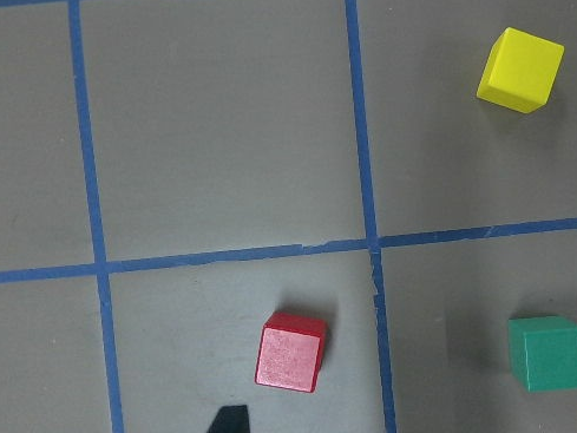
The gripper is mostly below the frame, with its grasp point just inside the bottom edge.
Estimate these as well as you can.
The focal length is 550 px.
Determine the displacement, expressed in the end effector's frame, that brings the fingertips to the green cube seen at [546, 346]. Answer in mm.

right 128; down 77; forward 274

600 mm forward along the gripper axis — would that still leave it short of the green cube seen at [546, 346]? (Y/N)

N

